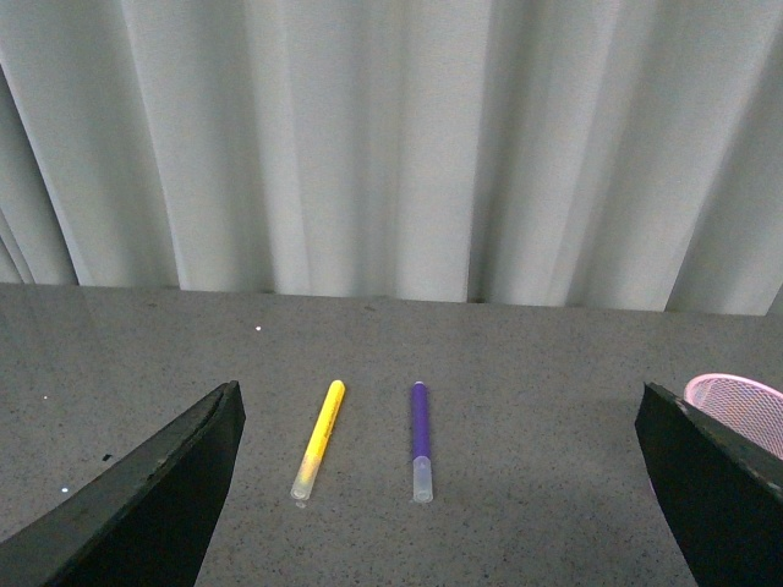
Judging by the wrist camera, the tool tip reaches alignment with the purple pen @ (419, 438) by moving down.
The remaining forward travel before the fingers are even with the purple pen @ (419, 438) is 242mm.
